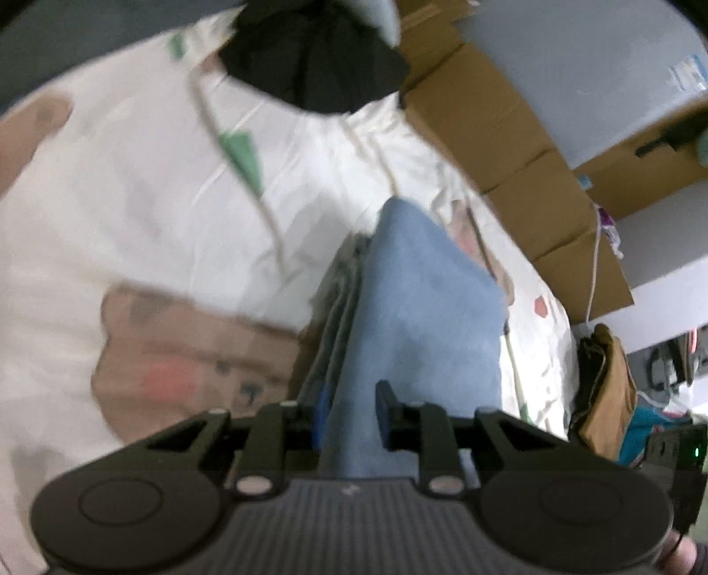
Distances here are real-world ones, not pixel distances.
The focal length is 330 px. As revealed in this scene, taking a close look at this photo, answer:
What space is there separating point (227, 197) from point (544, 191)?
67.5cm

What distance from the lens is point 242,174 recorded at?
0.887ft

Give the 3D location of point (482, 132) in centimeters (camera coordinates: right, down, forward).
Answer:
(28.9, -40.9, 60.3)

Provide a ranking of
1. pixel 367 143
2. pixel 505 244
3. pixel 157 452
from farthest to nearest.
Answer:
pixel 505 244 > pixel 367 143 > pixel 157 452

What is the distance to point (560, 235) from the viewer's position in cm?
65.5

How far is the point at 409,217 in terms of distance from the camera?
0.918 feet

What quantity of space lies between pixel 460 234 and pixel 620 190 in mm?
765

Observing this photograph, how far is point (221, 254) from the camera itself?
0.248 meters

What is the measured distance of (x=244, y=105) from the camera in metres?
0.291

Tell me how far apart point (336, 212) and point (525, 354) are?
0.428 meters

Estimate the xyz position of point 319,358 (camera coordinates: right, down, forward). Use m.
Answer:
(-0.026, 0.033, 0.259)

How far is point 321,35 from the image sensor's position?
31.4cm

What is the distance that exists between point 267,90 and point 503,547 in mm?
428

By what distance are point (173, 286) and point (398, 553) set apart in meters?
0.231

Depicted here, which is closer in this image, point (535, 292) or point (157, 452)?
point (157, 452)

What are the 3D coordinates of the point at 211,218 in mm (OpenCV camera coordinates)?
(-117, -82, 248)

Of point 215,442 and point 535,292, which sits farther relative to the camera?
point 535,292

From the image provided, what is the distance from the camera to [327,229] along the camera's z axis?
0.328 metres

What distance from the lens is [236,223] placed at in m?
0.261

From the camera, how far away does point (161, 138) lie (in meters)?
0.230

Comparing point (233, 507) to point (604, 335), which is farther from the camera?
point (604, 335)

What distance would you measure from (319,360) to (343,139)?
11.43 inches

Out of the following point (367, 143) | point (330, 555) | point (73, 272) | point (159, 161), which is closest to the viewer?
point (330, 555)
